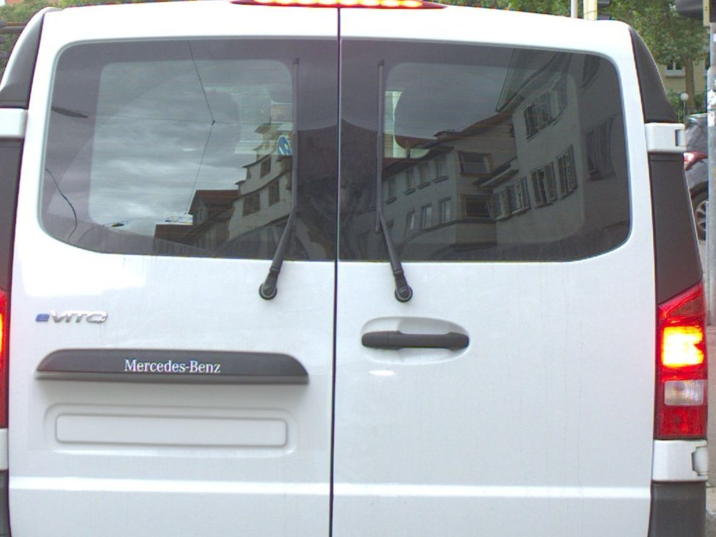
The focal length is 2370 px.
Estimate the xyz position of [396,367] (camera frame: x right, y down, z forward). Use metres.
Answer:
(0.09, 0.22, 5.35)

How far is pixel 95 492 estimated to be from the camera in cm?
545

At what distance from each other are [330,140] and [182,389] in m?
0.67

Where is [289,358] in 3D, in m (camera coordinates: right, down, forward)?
(-0.16, 0.21, 5.46)

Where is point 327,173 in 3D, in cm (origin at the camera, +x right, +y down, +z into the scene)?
(-7, -22, 541)

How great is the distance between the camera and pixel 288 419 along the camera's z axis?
5.44m

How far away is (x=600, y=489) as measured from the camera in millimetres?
5540

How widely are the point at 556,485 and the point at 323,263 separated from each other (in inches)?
28.9

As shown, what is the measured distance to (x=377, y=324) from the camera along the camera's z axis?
543 centimetres

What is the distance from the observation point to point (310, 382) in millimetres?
5453

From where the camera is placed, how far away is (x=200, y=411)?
5444 mm

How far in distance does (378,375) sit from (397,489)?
27cm

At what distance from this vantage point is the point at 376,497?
5.49m

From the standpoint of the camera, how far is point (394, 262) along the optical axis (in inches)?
213

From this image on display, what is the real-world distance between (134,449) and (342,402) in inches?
19.2

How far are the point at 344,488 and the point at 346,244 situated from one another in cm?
56

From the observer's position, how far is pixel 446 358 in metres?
5.46

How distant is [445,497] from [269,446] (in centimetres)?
42
